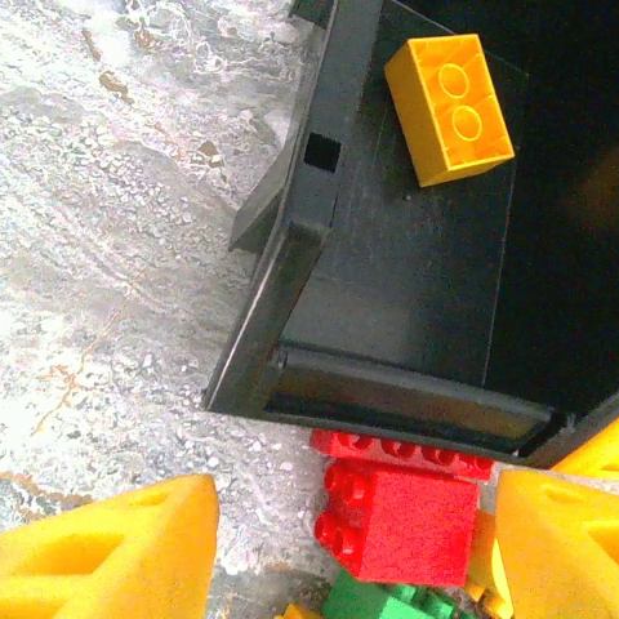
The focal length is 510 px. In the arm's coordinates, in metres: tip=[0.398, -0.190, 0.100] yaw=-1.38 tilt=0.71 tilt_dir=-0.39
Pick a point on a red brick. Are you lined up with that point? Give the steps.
Red brick: pixel (406, 524)
Going straight down, the gripper lands at: (247, 446)
Gap right in the picture ≈ 0.042 m
Gap up in the picture ≈ -0.022 m
Picture right, in the arm's axes = (cos(yaw), sin(yaw)) = (cos(-1.38), sin(-1.38)) = (0.190, -0.982)
Picture up, in the arm's axes = (-sin(yaw), cos(yaw)) = (0.982, 0.190)
Move = gap right * picture right + gap up * picture up = 0.042 * (0.190, -0.982) + (-0.022) * (0.982, 0.190) = (-0.014, -0.045) m
Goal = tip + move = (0.398, -0.190) + (-0.014, -0.045) = (0.384, -0.235) m
Length of the move = sqrt((-0.014)^2 + (-0.045)^2) = 0.047 m
Lined up (within 0.02 m)? 0.047 >= 0.02, so no
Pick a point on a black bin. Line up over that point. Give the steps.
Black bin: pixel (445, 297)
Going straight down, the gripper lands at: (247, 446)
Gap right in the picture ≈ 0.076 m
Gap up in the picture ≈ 0.054 m
Picture right, in the arm's axes = (cos(yaw), sin(yaw)) = (cos(-1.38), sin(-1.38)) = (0.190, -0.982)
Picture up, in the arm's axes = (-sin(yaw), cos(yaw)) = (0.982, 0.190)
Move = gap right * picture right + gap up * picture up = 0.076 * (0.190, -0.982) + 0.054 * (0.982, 0.190) = (0.067, -0.064) m
Goal = tip + move = (0.398, -0.190) + (0.067, -0.064) = (0.465, -0.254) m
Length of the move = sqrt(0.067^2 + (-0.064)^2) = 0.093 m
Lined up to begin with (within 0.02 m)? 0.093 >= 0.02, so no
